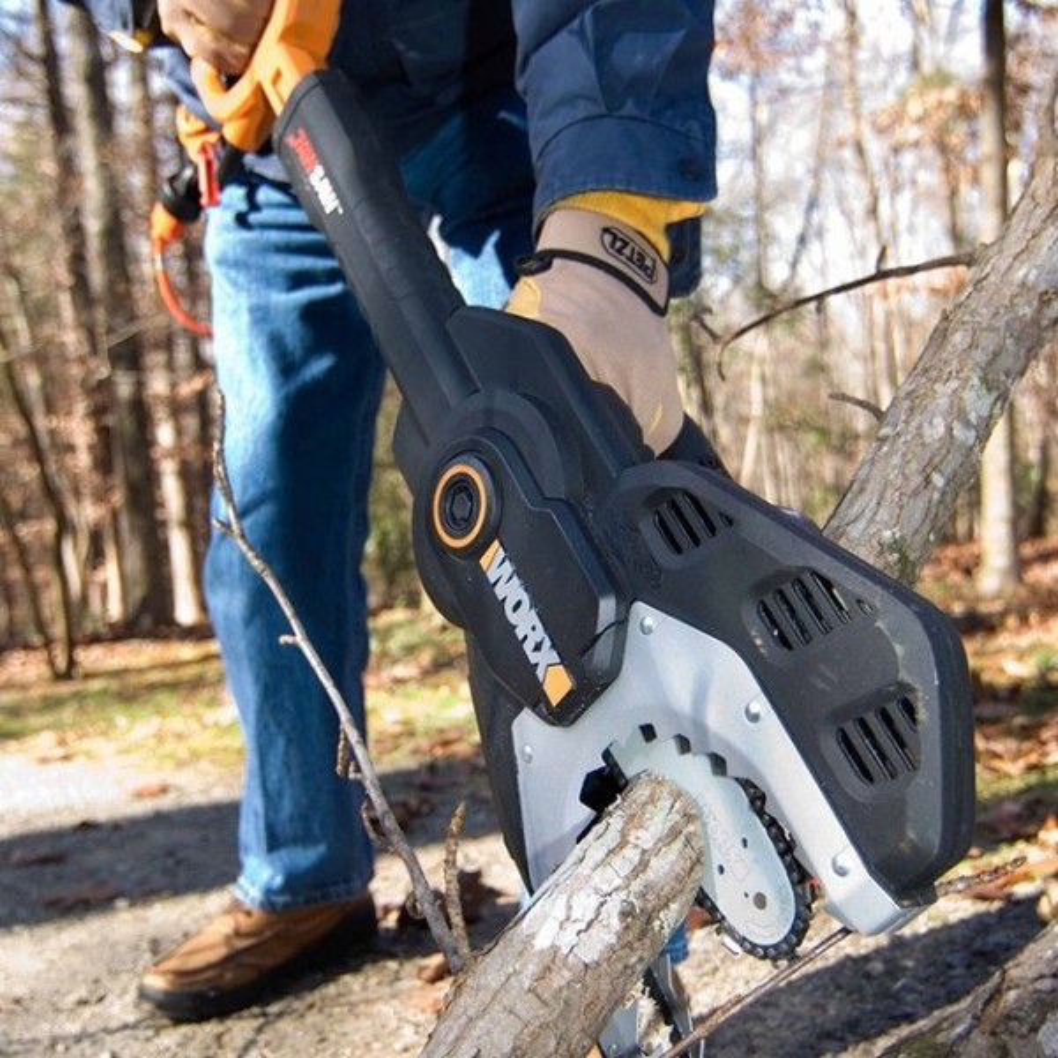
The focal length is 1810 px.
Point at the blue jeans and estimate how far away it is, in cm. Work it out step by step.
Location: (320, 482)
Edge pixels: (256, 905), (454, 115)
Size in the image = sqrt((454 - 256)^2 + (905 - 115)^2) = 814 px
Real size: about 73.3 cm
Distance from the camera = focal length * real size / size in the image = 1810 * 73.3 / 814 = 163.0 cm
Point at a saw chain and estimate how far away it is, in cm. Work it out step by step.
Location: (732, 847)
Edge pixels: (648, 725), (797, 946)
Size in the image = sqrt((797 - 648)^2 + (946 - 725)^2) = 267 px
Real size: about 15.8 cm
Distance from the camera = focal length * real size / size in the image = 1810 * 15.8 / 267 = 107.1 cm
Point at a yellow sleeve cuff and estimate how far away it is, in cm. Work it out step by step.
Location: (637, 212)
Edge pixels: (558, 201), (699, 216)
Size in the image = sqrt((699 - 558)^2 + (216 - 201)^2) = 142 px
Real size: about 9.9 cm
Distance from the camera = focal length * real size / size in the image = 1810 * 9.9 / 142 = 126.2 cm
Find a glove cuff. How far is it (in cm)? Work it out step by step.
Location: (602, 253)
Edge pixels: (540, 230), (667, 277)
Size in the image = sqrt((667 - 540)^2 + (277 - 230)^2) = 135 px
Real size: about 9.3 cm
Distance from the camera = focal length * real size / size in the image = 1810 * 9.3 / 135 = 124.7 cm
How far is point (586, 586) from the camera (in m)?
1.112
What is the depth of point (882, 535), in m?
1.287
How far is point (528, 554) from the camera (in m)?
1.144
